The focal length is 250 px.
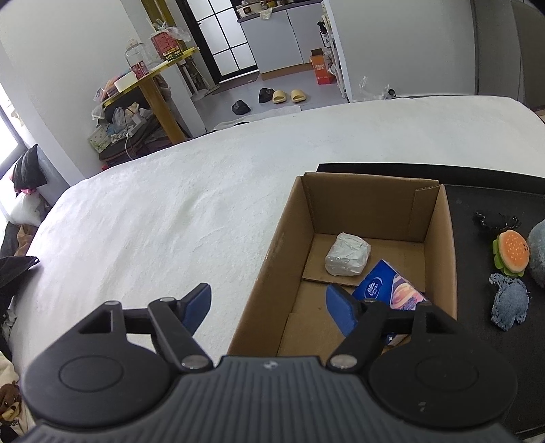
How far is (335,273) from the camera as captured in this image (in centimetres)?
24.5

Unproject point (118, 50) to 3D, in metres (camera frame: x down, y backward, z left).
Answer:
(-1.045, -1.038, 0.898)

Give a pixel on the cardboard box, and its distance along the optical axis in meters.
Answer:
[273,259], 0.193 meters

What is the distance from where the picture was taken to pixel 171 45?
741 millimetres

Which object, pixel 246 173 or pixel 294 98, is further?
pixel 294 98

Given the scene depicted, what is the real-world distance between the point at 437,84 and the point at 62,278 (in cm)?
187.2

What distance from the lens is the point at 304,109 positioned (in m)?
1.536

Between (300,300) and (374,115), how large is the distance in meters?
0.425

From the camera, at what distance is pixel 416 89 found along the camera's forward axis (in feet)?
3.698

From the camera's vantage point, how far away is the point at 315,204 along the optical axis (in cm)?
26.6

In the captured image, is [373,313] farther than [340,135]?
No

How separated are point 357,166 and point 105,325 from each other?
13.45 inches

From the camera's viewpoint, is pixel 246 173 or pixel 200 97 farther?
pixel 200 97

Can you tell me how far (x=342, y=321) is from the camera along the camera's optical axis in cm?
10.5

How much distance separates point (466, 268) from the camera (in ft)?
0.681

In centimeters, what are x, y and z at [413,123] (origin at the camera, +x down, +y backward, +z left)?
(-20.2, -41.1, -28.5)

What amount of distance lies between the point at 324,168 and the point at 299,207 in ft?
0.465

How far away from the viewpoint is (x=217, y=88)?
2613 millimetres
